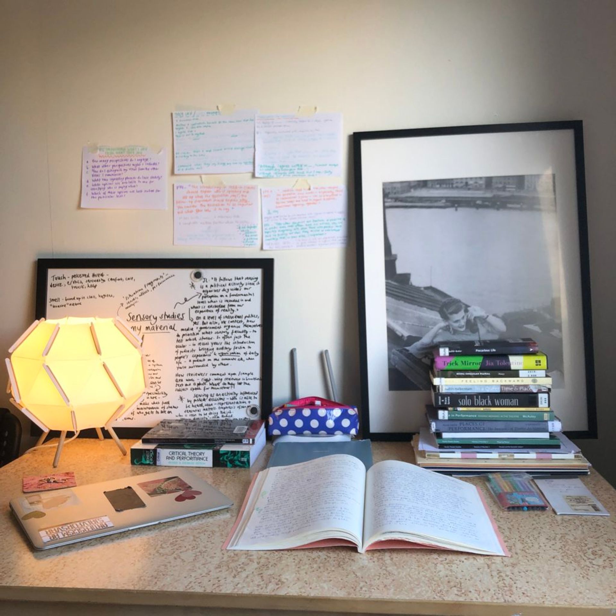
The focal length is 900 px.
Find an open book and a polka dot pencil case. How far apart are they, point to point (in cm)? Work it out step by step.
Open book: pixel (363, 509), depth ≈ 147.9 cm
Polka dot pencil case: pixel (313, 417), depth ≈ 180.7 cm
Gap in the image plane ≈ 13.7 cm
Depth gap = 180.7 - 147.9 = 32.8 cm
Straight-line distance = √(gap in the image plane² + depth gap²) = √(13.7² + 32.8²) = 35.5 cm
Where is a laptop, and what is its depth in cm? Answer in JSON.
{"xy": [113, 507], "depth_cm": 152.3}
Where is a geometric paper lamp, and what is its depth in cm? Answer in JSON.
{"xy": [76, 374], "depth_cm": 171.5}
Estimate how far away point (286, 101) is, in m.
1.887
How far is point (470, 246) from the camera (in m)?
1.832
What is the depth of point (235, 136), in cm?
190.2
